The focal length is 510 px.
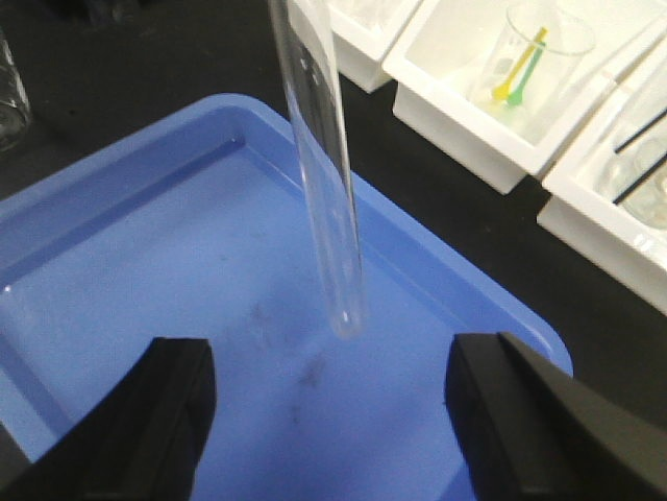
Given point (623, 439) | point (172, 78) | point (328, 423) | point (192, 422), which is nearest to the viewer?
point (623, 439)

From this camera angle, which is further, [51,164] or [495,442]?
[51,164]

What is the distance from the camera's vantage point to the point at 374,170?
0.460 m

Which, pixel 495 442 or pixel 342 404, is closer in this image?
pixel 495 442

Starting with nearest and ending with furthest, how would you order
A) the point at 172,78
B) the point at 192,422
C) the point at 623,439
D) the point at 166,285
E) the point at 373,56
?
1. the point at 623,439
2. the point at 192,422
3. the point at 166,285
4. the point at 373,56
5. the point at 172,78

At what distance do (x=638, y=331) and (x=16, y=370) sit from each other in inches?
17.20

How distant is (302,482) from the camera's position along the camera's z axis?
0.964 ft

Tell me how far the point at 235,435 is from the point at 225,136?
0.236m

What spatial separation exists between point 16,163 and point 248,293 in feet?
0.672

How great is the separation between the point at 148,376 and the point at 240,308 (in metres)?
0.257

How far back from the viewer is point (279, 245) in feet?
1.280

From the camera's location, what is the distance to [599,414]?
0.080 meters

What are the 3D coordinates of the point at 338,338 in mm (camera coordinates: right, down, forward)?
(4, 71, 354)

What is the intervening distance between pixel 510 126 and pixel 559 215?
0.102 m

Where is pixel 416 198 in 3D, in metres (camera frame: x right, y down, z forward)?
(0.074, -0.032, 0.450)

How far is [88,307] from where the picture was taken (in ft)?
1.077

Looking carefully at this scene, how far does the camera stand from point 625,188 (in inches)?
16.10

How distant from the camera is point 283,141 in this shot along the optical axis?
406 millimetres

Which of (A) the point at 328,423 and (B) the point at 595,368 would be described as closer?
(A) the point at 328,423

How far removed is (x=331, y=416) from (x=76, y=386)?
0.150 metres

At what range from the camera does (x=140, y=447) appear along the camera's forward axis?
80mm

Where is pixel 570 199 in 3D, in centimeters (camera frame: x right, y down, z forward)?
(17.7, -2.7, 38.5)

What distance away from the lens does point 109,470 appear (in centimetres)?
7.5
